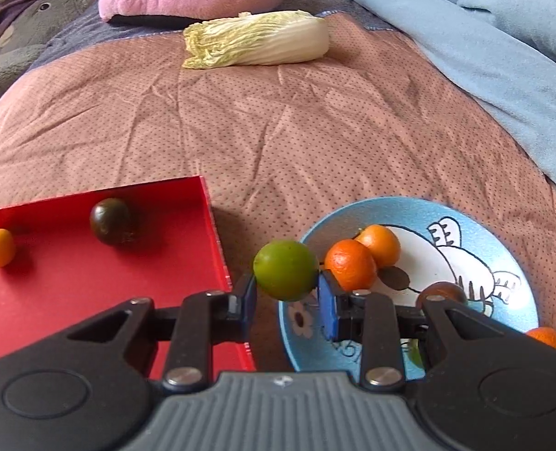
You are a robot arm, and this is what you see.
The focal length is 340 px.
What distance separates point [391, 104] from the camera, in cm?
39.2 cm

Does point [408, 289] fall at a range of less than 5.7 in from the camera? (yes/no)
no

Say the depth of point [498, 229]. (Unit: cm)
27.5 cm

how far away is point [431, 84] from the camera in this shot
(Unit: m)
0.441 m

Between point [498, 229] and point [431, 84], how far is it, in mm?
272 mm

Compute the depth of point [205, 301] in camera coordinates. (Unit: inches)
4.0 in

